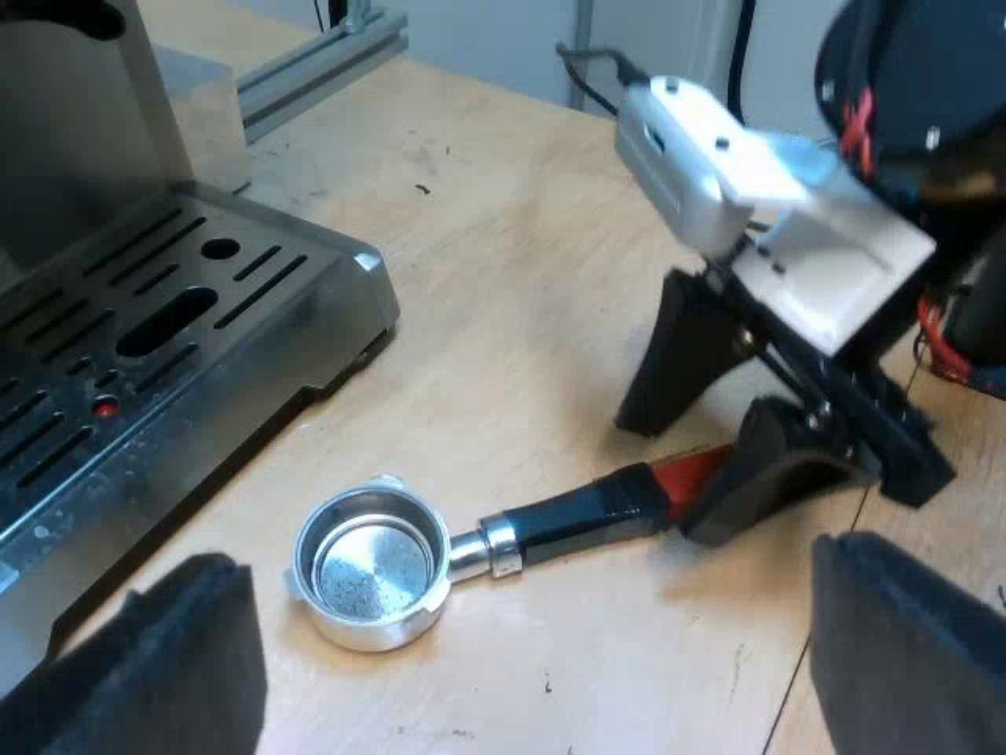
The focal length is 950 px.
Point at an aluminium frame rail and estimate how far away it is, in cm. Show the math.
Location: (315, 63)
Endpoints: (305, 43), (334, 90)
Apparent size = √((334 - 305)² + (90 - 43)²) = 55 px
Actual size ≈ 4.1 cm
Distance = focal length · actual size / apparent size = 950 · 4.1 / 55 = 70.8 cm
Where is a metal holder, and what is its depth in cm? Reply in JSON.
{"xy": [371, 567], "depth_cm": 38.7}
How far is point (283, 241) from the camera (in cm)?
48.5
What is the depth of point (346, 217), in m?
0.607
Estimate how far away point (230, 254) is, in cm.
49.1
